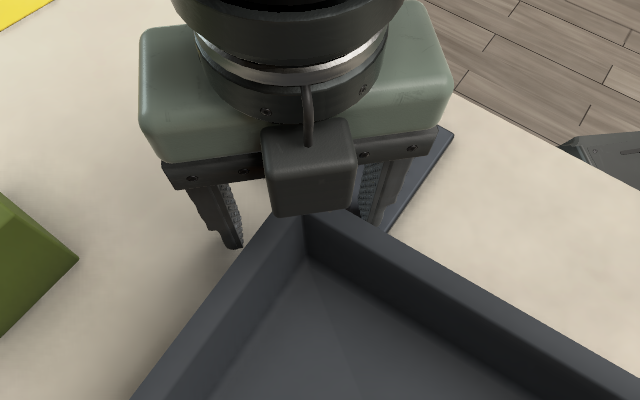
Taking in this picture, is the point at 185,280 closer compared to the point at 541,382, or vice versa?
the point at 541,382

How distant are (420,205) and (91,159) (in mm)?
250

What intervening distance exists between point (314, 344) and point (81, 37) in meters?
0.335

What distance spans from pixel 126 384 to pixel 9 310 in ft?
0.279

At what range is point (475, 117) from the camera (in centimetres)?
35.6

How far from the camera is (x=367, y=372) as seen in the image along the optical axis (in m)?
0.261

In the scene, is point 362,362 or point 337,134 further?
point 362,362

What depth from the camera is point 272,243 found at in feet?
0.792

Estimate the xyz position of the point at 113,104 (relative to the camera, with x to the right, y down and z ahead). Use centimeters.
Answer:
(-16.8, -7.8, 35.6)

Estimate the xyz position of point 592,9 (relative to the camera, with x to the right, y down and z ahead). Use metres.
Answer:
(0.958, -0.669, 1.536)

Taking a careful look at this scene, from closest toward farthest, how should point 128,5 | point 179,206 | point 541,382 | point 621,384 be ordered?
point 621,384
point 541,382
point 179,206
point 128,5

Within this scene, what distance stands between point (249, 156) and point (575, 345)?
0.187 metres

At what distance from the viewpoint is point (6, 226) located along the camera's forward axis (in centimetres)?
23.1

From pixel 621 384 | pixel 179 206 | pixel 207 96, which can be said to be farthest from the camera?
pixel 179 206

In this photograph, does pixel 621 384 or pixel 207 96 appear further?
pixel 621 384

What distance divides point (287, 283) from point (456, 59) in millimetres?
1335

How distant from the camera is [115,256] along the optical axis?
299mm

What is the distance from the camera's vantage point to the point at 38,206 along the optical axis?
315mm

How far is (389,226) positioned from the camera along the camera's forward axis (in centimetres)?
30.0

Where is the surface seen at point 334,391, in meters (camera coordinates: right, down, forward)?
(0.009, 0.112, 0.256)

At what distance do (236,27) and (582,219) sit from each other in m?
0.304

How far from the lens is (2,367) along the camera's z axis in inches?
10.51

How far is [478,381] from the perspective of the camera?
0.260 metres
